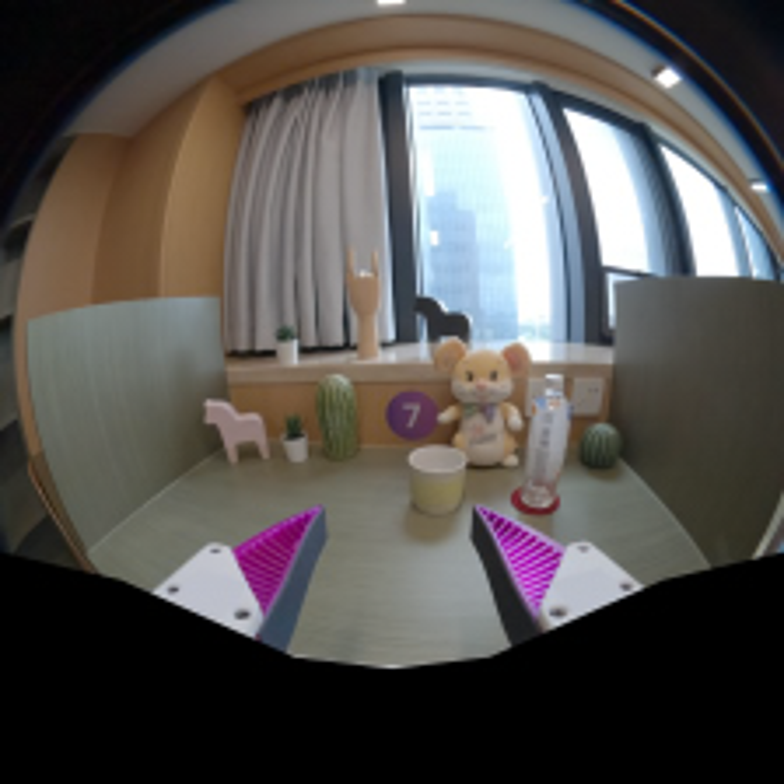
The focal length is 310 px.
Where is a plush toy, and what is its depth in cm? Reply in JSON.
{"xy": [484, 383], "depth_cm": 54.4}
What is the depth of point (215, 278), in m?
0.963
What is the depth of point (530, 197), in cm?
107.5
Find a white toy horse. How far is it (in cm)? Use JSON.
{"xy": [236, 428], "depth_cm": 63.2}
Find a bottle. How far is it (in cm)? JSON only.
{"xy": [547, 435], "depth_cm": 40.4}
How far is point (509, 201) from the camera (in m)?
1.095
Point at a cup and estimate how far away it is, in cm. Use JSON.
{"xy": [432, 495], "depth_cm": 44.3}
